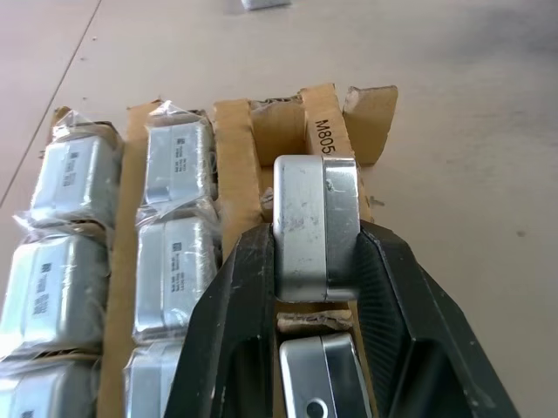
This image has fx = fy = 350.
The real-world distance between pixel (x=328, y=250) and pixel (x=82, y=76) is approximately 9 inches.
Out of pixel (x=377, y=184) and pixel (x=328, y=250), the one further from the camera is pixel (x=377, y=184).
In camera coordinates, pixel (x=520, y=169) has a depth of 7 inches.
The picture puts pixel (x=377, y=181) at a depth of 7 inches.
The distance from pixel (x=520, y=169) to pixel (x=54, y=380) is 9 inches.
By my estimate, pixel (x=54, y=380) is 4 inches from the camera.
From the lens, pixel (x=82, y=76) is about 9 inches away.
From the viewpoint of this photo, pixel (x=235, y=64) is 9 inches away.
